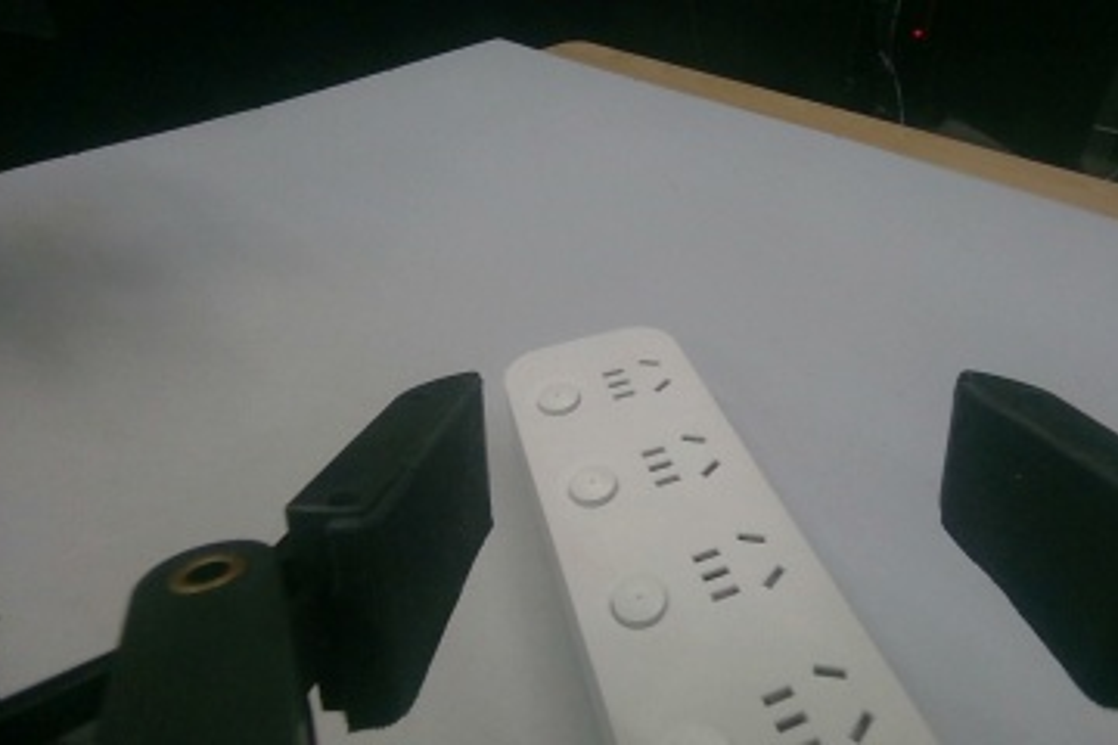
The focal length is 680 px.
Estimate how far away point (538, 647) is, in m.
0.201
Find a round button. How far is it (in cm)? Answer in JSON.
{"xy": [638, 600], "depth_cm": 17.6}
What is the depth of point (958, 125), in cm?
200.1
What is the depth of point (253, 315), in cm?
33.2
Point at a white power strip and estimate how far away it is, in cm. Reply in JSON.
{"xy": [734, 659], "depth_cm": 16.3}
